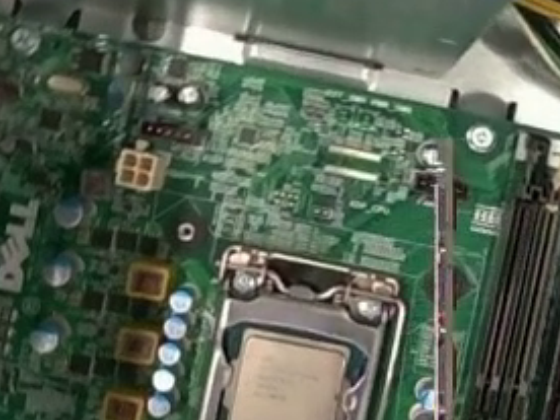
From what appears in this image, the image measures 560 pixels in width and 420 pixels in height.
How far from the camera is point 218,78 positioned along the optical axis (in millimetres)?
233

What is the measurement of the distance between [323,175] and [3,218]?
92mm

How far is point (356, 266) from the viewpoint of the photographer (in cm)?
23.1

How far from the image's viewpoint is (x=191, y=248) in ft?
0.780

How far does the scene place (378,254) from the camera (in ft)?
0.760

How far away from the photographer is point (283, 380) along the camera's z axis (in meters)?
0.231

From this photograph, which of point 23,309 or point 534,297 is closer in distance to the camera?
point 534,297

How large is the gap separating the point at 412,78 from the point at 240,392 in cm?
10.3

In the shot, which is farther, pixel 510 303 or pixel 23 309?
pixel 23 309

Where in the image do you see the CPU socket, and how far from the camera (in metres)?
[293, 392], 0.231 metres

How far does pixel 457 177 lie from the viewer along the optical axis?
22.5 centimetres

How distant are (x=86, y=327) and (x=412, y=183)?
0.102 meters

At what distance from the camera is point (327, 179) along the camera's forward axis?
23.2 centimetres

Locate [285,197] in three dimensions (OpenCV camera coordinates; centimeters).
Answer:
(0.2, -0.4, 23.4)

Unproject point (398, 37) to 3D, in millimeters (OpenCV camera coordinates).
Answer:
(25, -37, 170)

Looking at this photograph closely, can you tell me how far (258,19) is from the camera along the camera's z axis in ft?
0.648

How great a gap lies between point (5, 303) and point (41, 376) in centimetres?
2.3
